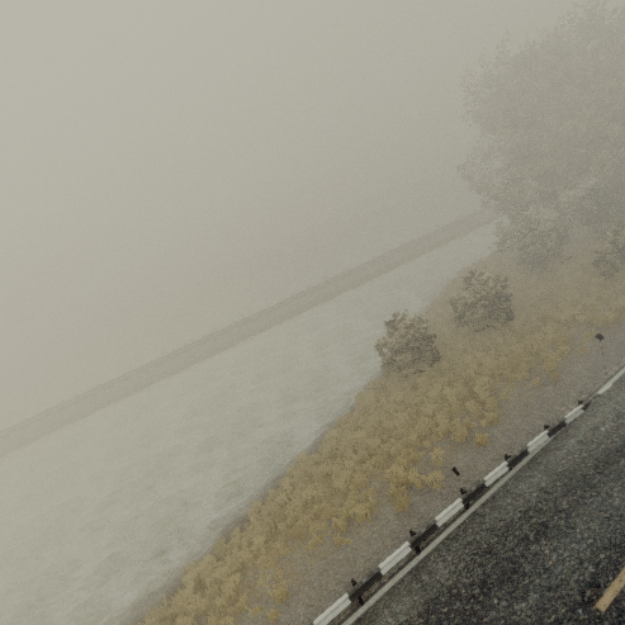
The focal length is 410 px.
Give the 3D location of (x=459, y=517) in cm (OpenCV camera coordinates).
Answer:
(422, 591, 1199)

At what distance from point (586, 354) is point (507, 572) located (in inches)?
443

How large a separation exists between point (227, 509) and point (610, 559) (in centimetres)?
1258

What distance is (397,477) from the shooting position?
46.9ft

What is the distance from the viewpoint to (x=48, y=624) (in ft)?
46.8

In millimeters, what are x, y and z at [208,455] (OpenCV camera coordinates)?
(-5447, 7455, 21268)

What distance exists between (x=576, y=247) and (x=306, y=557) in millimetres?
28263

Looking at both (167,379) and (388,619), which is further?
(167,379)

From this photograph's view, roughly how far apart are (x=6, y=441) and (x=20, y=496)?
31.5ft

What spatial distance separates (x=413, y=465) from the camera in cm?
1482

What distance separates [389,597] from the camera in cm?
1046

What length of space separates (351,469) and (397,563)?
17.2 ft

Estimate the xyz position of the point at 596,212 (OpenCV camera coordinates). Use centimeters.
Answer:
(1863, -659, 2688)

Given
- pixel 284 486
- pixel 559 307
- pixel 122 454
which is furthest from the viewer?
pixel 122 454

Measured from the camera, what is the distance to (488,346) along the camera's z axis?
21.0m

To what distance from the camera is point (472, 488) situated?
1191 cm

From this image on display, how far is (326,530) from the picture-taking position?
43.9 feet

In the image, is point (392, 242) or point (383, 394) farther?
point (392, 242)

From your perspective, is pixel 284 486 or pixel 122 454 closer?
pixel 284 486

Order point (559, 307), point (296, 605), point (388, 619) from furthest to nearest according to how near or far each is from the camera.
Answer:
point (559, 307) → point (296, 605) → point (388, 619)
